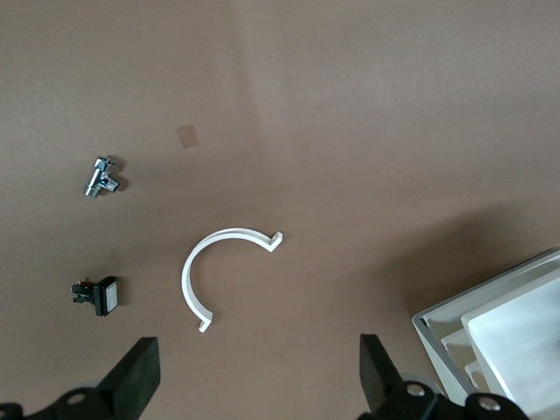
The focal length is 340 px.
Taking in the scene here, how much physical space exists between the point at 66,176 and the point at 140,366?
0.43 m

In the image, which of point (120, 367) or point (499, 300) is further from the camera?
point (499, 300)

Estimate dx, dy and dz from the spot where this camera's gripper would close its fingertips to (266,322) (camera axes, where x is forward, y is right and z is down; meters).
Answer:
(0.387, -0.016, 0.115)

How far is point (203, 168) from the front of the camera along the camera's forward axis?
1.571 ft

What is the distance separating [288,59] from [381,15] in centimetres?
13.5

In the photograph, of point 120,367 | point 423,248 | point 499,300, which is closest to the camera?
point 120,367

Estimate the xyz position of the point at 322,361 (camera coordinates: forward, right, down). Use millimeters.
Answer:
(580, 68, 254)

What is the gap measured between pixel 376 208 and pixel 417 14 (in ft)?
0.88

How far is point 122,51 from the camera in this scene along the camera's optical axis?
1.416 feet

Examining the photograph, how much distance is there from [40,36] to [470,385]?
0.69m

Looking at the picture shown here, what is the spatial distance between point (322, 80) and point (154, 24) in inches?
8.93

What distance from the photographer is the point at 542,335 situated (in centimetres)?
39.3

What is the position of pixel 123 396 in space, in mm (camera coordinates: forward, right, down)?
(118, -56, 64)

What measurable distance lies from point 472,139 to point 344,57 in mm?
226

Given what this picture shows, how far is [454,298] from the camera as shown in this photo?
1.839ft

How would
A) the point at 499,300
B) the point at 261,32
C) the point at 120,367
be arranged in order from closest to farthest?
1. the point at 120,367
2. the point at 499,300
3. the point at 261,32

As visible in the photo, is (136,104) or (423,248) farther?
(423,248)

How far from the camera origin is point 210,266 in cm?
51.9

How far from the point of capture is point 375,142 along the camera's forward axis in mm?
486

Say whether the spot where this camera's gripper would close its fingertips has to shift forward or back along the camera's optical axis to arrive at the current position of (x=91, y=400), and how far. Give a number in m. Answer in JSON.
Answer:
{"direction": "back", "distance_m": 0.062}

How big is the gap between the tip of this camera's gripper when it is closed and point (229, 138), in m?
0.35

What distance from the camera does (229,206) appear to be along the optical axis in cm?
49.6

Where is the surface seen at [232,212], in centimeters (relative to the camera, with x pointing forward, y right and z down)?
(49.9, -7.4, -0.2)

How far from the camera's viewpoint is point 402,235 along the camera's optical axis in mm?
528

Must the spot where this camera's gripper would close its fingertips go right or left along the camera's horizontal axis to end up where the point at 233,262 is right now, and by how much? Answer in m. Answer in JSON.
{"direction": "left", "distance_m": 0.066}

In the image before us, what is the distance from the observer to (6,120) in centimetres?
44.4

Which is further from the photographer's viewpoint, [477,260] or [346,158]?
[477,260]
